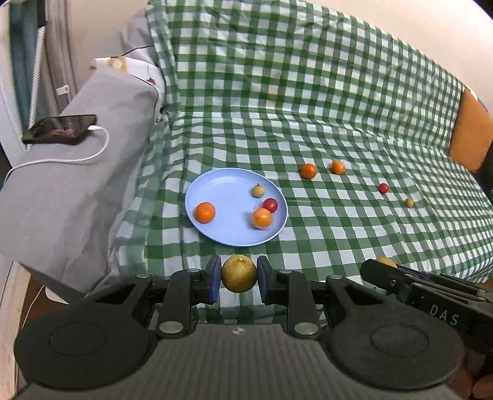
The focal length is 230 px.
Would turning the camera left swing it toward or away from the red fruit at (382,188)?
Away from.
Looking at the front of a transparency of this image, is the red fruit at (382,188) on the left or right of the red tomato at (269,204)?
Right.
